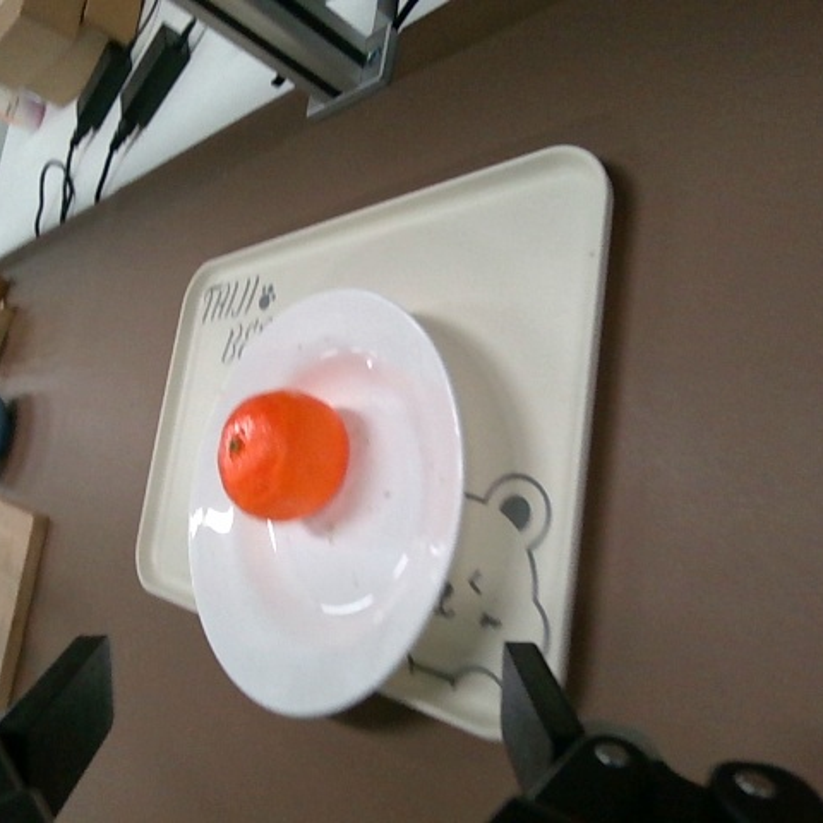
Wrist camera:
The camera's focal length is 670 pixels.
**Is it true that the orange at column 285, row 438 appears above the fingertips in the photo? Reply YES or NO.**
YES.

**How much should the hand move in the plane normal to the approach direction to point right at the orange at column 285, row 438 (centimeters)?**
2.4 cm left; 2.6 cm up.

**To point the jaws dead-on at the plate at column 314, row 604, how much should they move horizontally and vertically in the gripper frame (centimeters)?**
1.0 cm left; 7.0 cm down.

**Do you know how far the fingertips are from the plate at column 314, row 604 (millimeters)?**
213 mm.

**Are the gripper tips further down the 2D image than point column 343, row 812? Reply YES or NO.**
NO.

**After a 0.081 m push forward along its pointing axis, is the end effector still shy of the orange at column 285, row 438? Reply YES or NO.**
YES.

